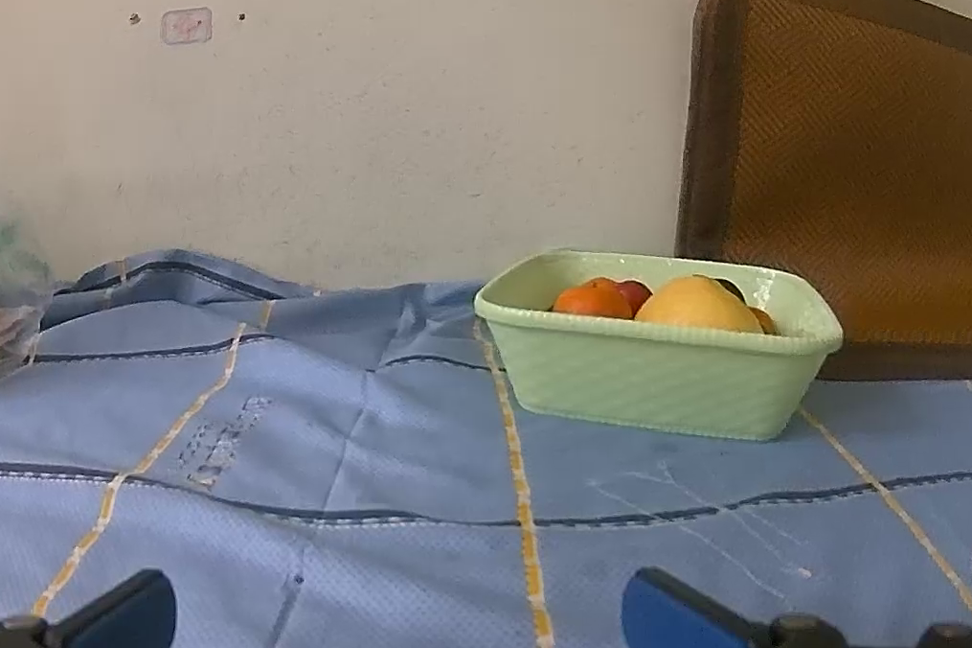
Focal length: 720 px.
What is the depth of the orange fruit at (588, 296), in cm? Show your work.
True span ≈ 3.1 cm
Edge pixels: (560, 294), (626, 299)
Apparent span = √((626 - 560)² + (299 - 294)²) = 66 px
Depth = focal length · true span / apparent span = 720 · 3.1 / 66 = 33.8 cm
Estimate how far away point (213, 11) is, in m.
0.41
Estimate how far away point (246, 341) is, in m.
0.40
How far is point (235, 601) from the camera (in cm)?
20.6
